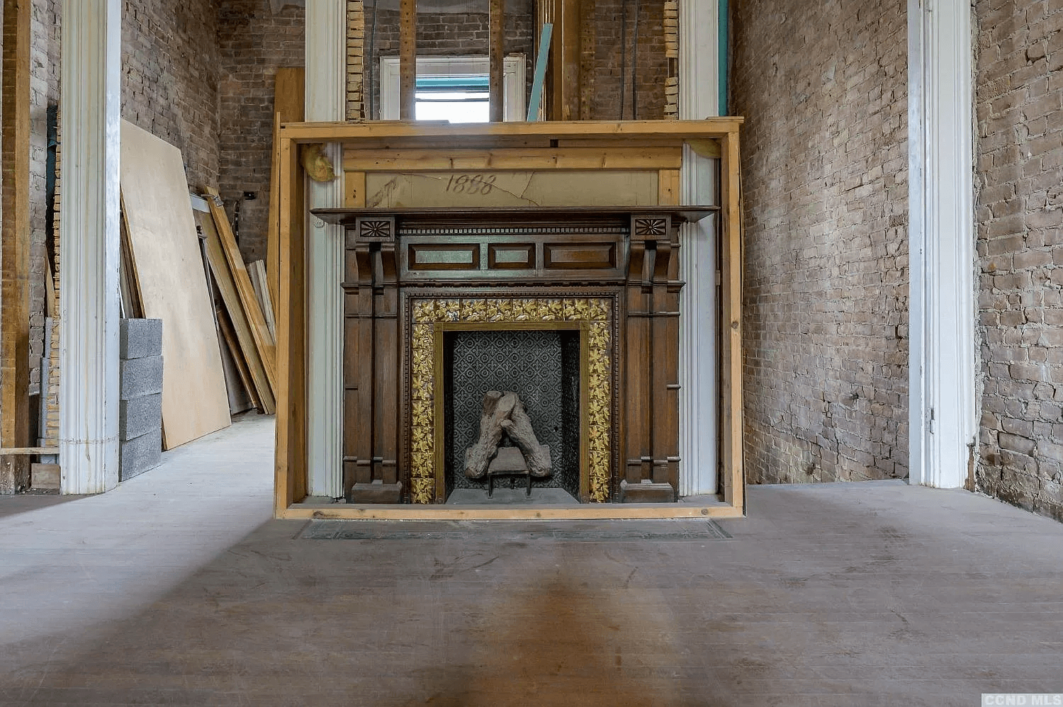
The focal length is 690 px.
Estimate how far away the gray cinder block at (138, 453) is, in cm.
417.2
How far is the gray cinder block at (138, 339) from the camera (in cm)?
411.7
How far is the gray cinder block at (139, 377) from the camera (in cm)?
411.3
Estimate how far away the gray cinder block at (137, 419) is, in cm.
414.1
